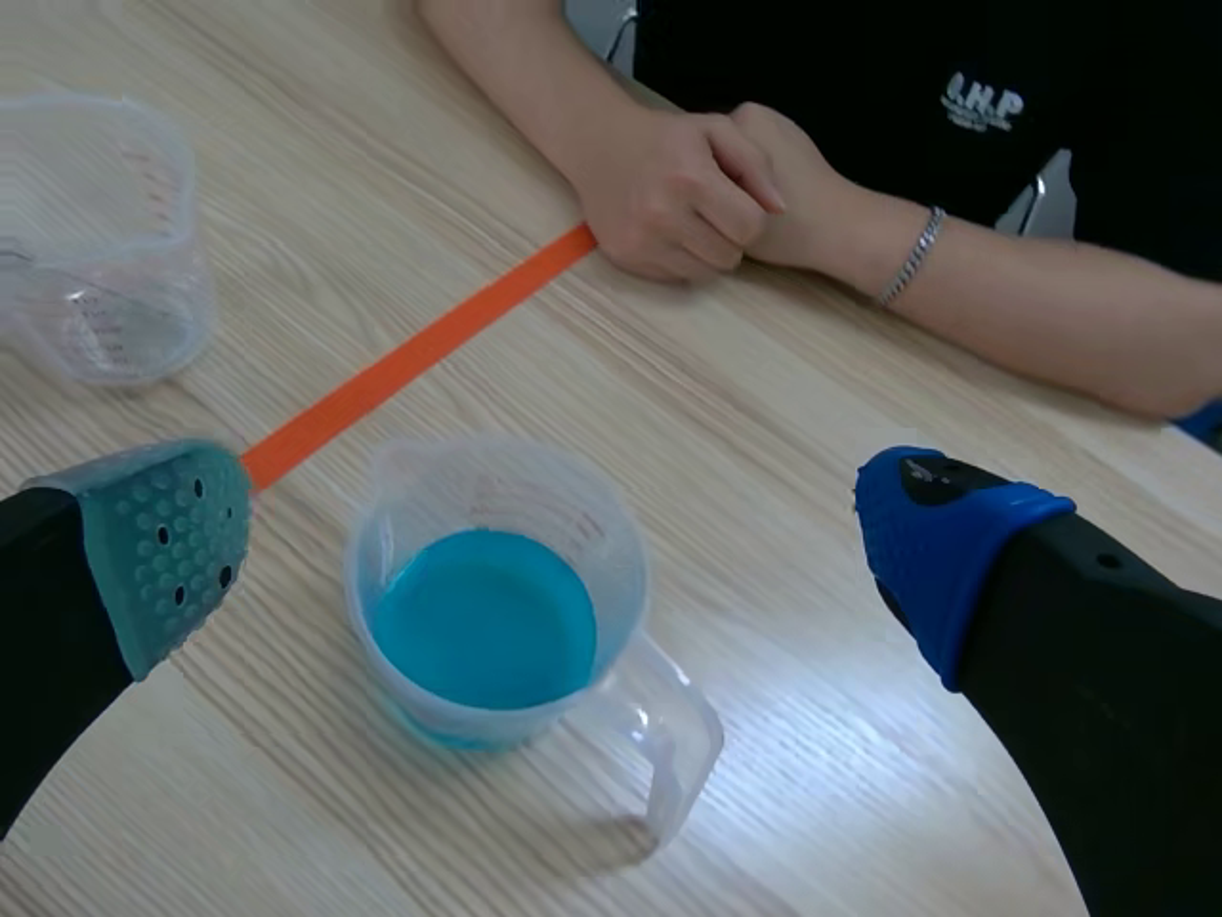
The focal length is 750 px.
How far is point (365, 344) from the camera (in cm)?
36.7
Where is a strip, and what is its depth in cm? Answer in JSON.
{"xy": [270, 459], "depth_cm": 32.2}
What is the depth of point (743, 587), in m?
0.341
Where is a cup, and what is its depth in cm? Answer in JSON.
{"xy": [104, 272], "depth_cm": 26.3}
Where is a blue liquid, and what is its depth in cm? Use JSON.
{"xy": [485, 619], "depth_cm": 28.4}
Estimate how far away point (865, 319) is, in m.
0.462
